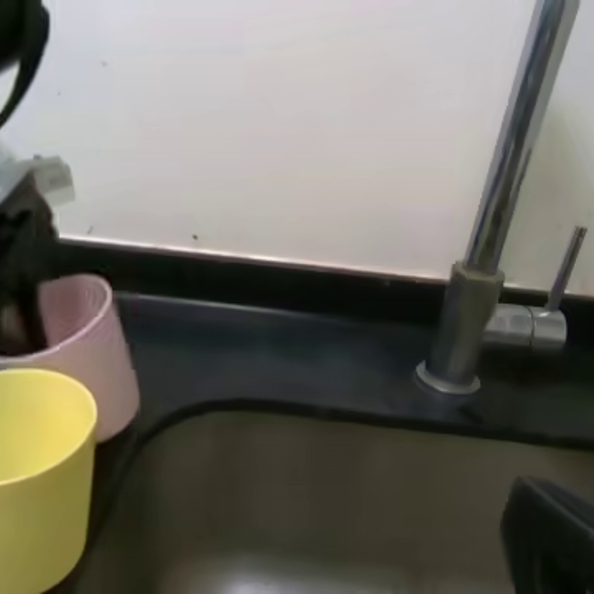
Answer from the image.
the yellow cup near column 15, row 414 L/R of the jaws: left
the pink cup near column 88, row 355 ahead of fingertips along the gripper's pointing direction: 16.8 centimetres
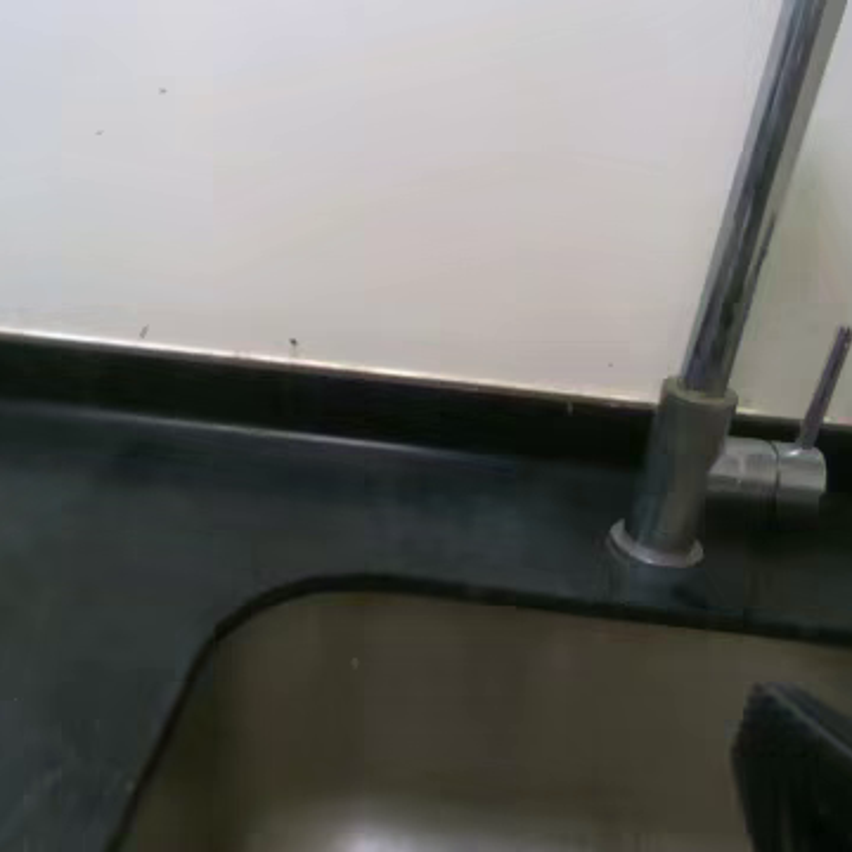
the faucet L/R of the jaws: right
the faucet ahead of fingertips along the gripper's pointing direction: 27.1 centimetres
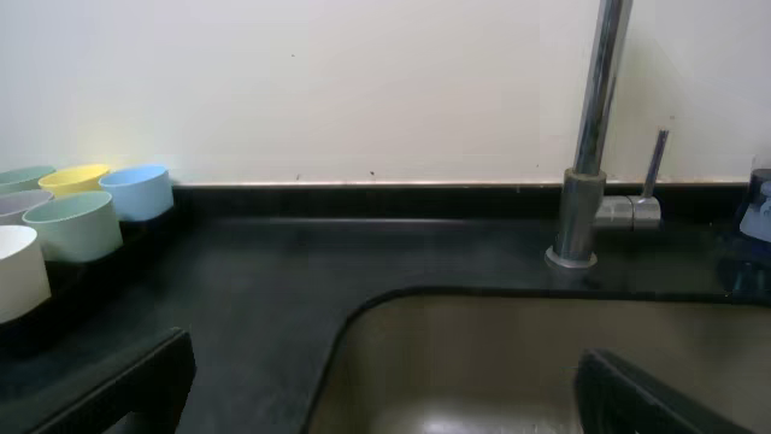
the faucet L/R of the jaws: right
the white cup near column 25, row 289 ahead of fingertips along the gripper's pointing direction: 18.8 centimetres
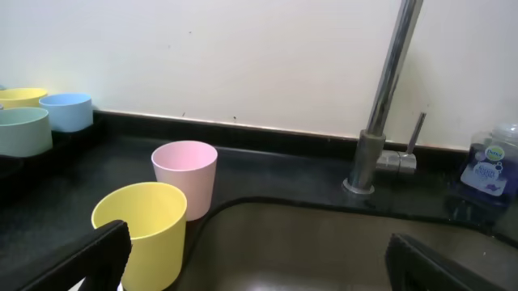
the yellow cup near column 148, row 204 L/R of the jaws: left
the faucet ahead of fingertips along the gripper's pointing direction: 27.1 centimetres
